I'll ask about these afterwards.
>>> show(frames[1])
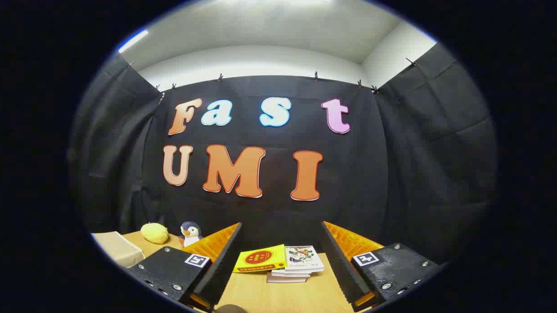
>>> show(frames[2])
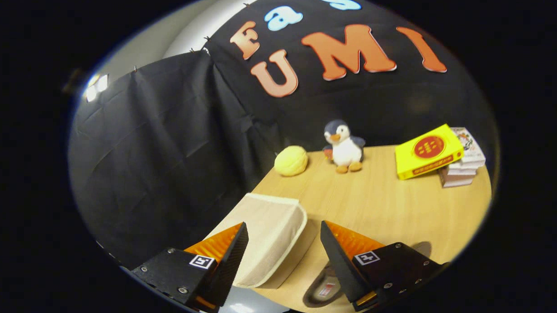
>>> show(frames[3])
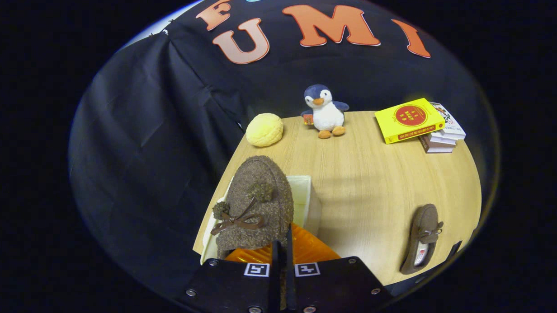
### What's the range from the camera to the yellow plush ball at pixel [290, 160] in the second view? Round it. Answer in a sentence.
I'd estimate 26 inches.

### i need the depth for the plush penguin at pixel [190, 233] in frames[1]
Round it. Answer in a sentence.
It's about 20 inches away.

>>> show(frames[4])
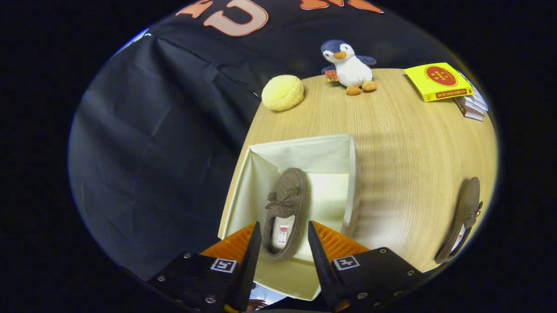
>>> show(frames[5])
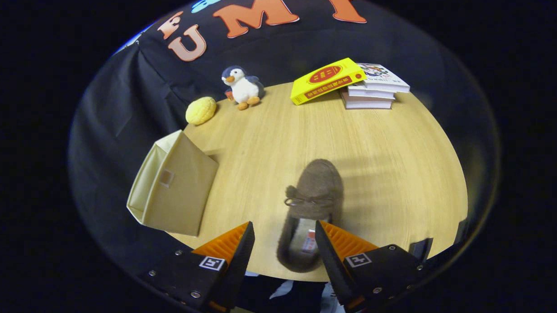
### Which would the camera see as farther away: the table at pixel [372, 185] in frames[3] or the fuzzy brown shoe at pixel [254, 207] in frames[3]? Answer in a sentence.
The farther one is the table.

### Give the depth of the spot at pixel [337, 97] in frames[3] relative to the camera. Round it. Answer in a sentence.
I'd estimate 26 inches.

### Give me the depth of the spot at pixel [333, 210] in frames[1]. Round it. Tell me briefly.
Estimated at 28 inches.

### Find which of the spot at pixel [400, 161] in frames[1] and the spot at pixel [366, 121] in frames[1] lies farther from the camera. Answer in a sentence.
The spot at pixel [366, 121] in frames[1] sits farther back.

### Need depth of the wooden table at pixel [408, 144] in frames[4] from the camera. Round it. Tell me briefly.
Around 10 inches.

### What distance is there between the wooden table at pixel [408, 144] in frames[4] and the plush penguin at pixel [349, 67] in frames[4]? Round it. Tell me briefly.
approx 12 inches

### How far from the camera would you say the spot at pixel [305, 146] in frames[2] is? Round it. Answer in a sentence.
Its depth is about 41 inches.

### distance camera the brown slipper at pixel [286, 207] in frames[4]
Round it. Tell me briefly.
12 inches or so.

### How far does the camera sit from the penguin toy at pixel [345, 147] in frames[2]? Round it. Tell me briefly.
About 21 inches.

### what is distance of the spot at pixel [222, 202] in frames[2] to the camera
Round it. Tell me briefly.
Estimated at 40 inches.

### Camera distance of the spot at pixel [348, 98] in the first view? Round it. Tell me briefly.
Roughly 36 inches.

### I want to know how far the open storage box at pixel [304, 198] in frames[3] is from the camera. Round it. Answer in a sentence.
That's 10 inches.

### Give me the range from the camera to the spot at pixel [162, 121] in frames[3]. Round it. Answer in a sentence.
It's roughly 27 inches from the lens.

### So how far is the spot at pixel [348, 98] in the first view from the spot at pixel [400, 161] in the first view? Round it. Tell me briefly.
Around 24 inches.

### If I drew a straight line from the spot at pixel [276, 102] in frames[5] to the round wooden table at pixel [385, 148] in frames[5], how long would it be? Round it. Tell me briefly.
Around 17 inches, point to point.

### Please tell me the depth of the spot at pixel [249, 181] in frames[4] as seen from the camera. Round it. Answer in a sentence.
The spot at pixel [249, 181] in frames[4] sits about 12 inches away.

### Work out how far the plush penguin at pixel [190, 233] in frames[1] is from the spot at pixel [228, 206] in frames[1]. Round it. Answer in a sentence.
The distance is about 12 inches.

